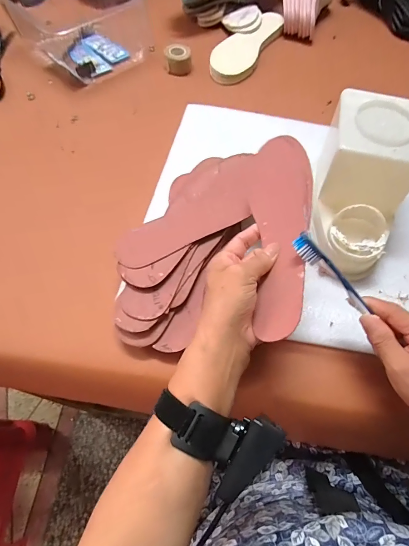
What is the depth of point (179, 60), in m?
0.540
